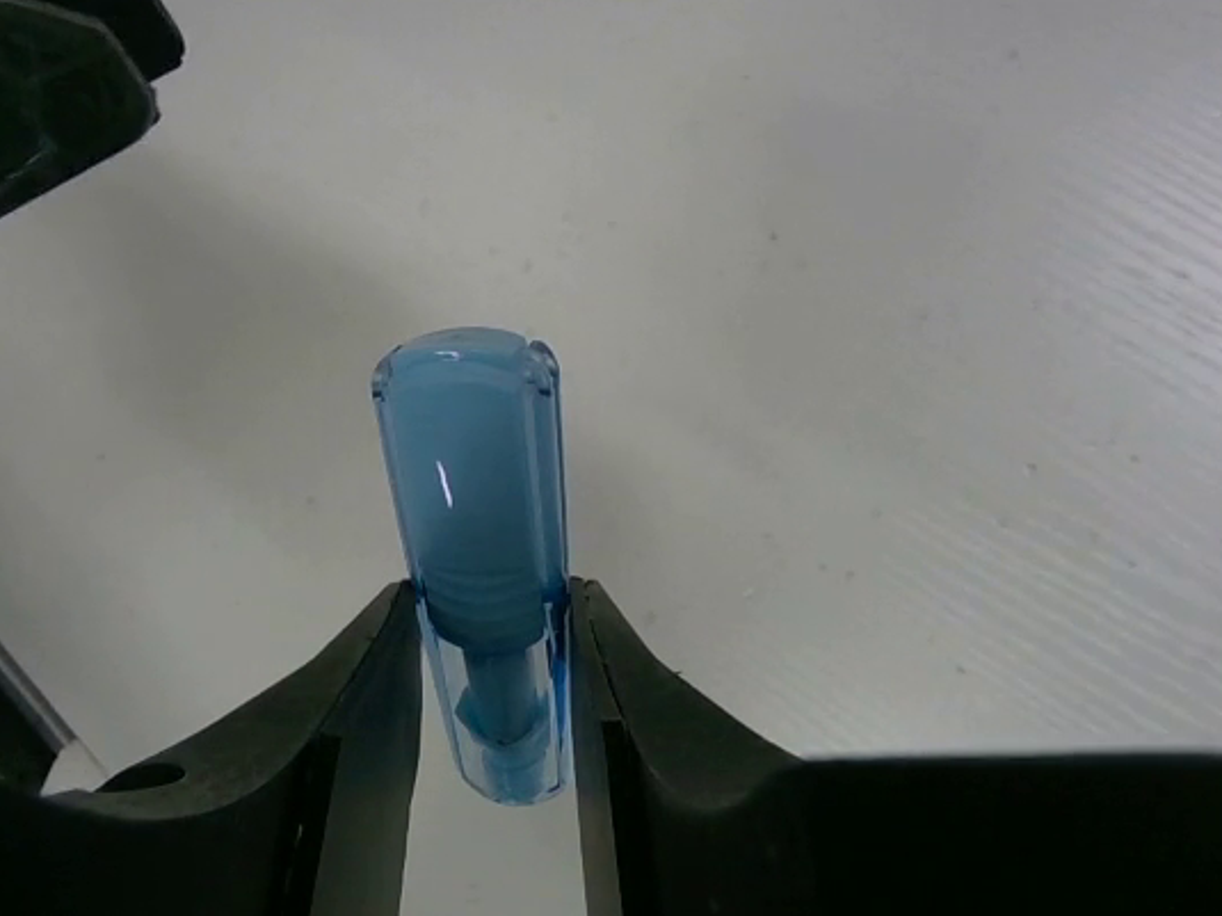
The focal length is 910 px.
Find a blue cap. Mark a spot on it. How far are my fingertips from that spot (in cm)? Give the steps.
Where the fingertips would meet: at (498, 601), depth ≈ 14.9 cm
Blue cap: at (467, 398), depth ≈ 12.8 cm
Forward = object depth - fingertip depth = 12.8 - 14.9 = -2.1 cm
Right of the fingertips ≈ -0.4 cm
Down from the fingertips ≈ -3.1 cm
Straight-line distance = √(forward² + right² + down²) = √((-2.1)² + (-0.4)² + (-3.1)²) = 3.8 cm
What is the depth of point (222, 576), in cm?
34.7
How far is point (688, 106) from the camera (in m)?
0.250
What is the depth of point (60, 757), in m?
0.396
